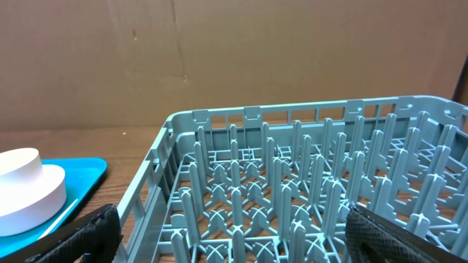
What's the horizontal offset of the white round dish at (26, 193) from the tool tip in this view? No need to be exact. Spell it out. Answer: Left by twenty-eight centimetres.
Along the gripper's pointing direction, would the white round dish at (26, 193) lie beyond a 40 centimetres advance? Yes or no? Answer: No.
